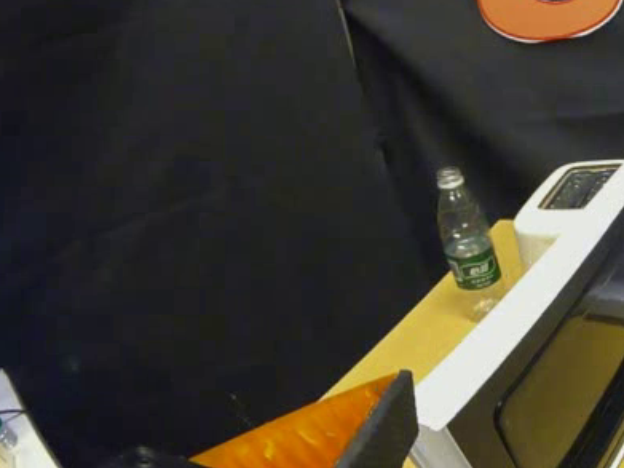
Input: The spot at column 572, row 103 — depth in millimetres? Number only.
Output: 743
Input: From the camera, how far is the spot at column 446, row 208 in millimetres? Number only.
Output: 565
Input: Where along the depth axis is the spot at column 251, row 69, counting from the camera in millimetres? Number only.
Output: 847
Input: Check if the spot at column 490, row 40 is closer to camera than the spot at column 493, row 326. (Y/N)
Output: N
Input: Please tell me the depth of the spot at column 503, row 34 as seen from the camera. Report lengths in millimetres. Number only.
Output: 762
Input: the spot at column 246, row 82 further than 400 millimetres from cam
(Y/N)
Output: Y
